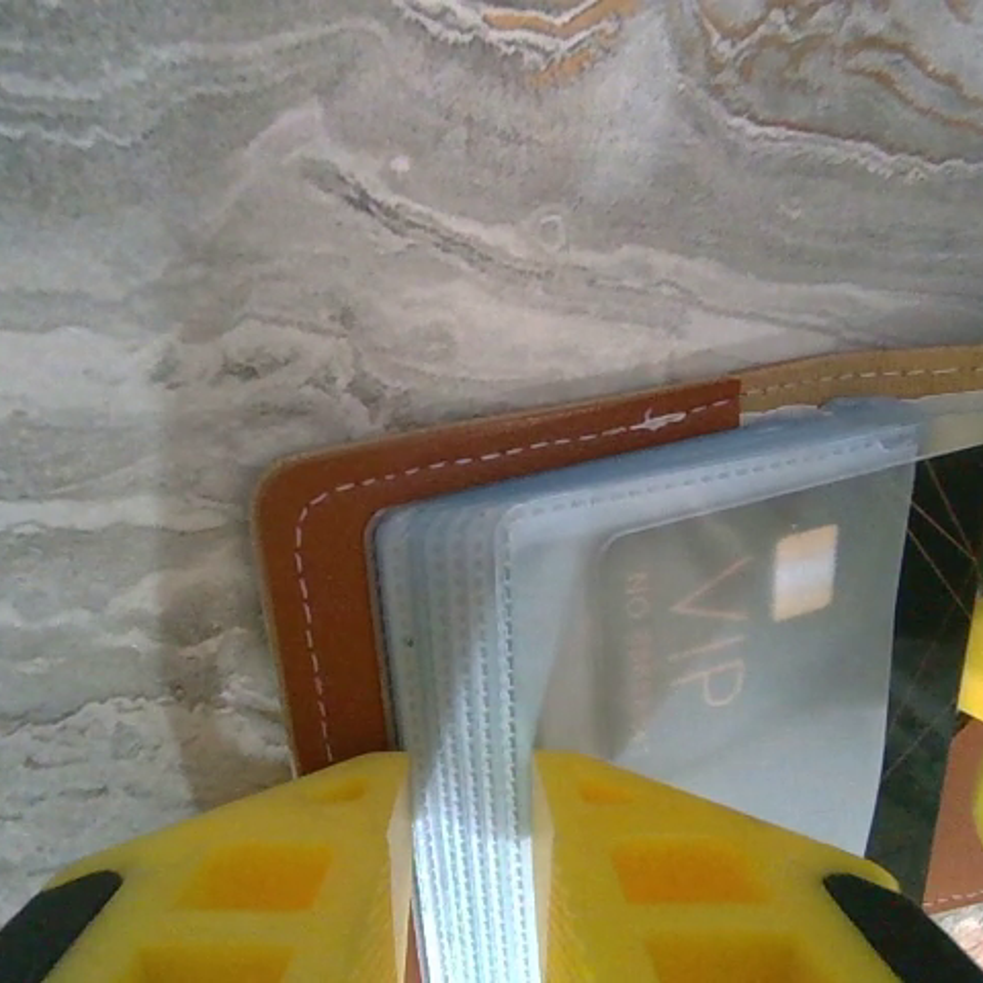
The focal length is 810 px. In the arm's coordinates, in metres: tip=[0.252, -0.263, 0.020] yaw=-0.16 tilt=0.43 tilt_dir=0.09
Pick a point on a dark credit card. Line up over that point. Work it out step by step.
Dark credit card: pixel (951, 553)
Where the gripper would land: (469, 795)
Error right in the picture: about 0.064 m
Error up in the picture: about 0.023 m
Picture right, in the arm's axes = (cos(yaw), sin(yaw)) = (cos(-0.16), sin(-0.16)) = (0.987, -0.159)
Picture up, in the arm's axes = (-sin(yaw), cos(yaw)) = (0.159, 0.987)
Move = error right * picture right + error up * picture up = 0.064 * (0.987, -0.159) + 0.023 * (0.159, 0.987) = (0.067, 0.013) m
Goal = tip + move = (0.252, -0.263) + (0.067, 0.013) = (0.319, -0.250) m
Distance to move = sqrt(0.067^2 + 0.013^2) = 0.068 m
Lined up to begin with (within 0.02 m)? 0.068 >= 0.02, so no
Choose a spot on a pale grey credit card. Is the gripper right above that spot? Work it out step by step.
Pale grey credit card: pixel (756, 676)
Where the gripper would land: (469, 795)
Error right in the picture: about 0.035 m
Error up in the picture: about 0.012 m
Picture right, in the arm's axes = (cos(yaw), sin(yaw)) = (cos(-0.16), sin(-0.16)) = (0.987, -0.159)
Picture up, in the arm's axes = (-sin(yaw), cos(yaw)) = (0.159, 0.987)
Move = error right * picture right + error up * picture up = 0.035 * (0.987, -0.159) + 0.012 * (0.159, 0.987) = (0.036, 0.006) m
Goal = tip + move = (0.252, -0.263) + (0.036, 0.006) = (0.288, -0.257) m
Distance to move = sqrt(0.036^2 + 0.006^2) = 0.036 m
Lined up (within 0.02 m)? 0.036 >= 0.02, so no
